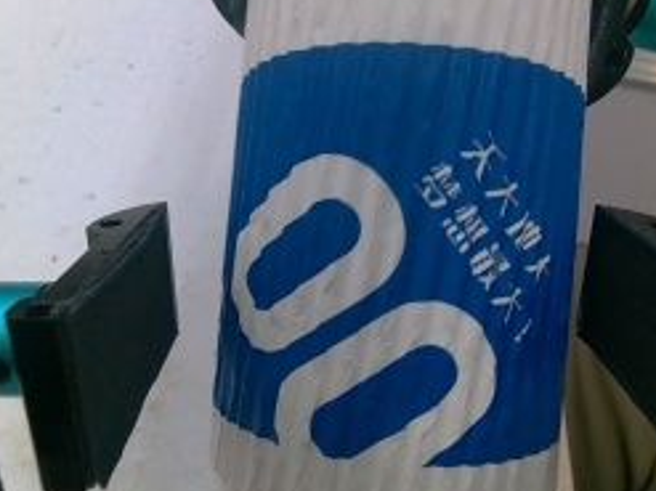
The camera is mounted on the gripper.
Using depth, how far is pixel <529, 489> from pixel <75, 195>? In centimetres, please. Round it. 23 cm
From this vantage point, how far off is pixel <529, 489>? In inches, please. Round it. 3 in
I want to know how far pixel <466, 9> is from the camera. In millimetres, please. 69 mm
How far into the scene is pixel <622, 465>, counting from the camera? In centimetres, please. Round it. 33 cm
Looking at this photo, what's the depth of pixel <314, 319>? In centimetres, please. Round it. 7 cm
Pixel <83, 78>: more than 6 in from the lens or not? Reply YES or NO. YES
